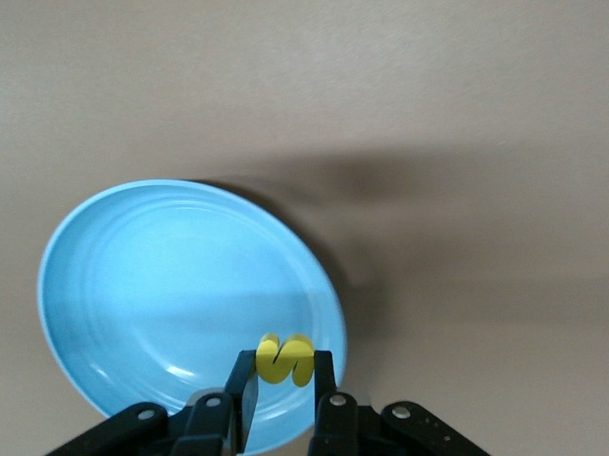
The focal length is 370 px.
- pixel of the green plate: green plate not visible
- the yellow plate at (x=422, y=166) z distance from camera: not found
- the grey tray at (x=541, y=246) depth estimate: no grey tray in view
